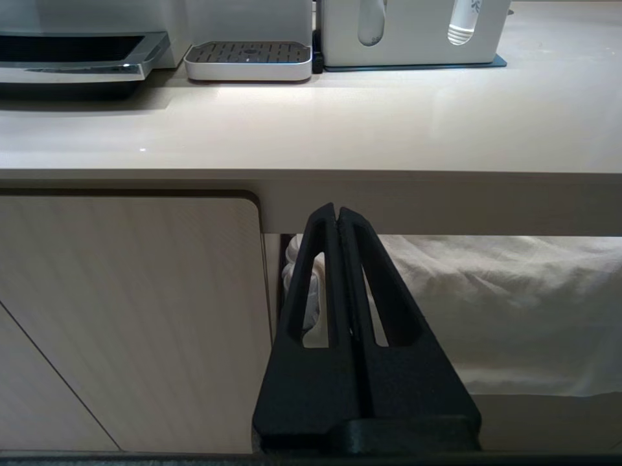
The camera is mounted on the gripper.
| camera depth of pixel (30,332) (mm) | 679 |
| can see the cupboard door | YES |
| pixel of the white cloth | (533,310) |
